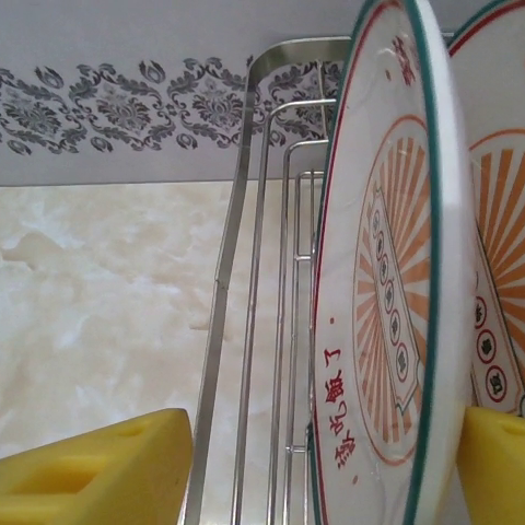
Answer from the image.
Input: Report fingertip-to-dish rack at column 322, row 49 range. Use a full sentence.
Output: The dish rack at column 322, row 49 sits 0.193 m from the gripper's fingertips.
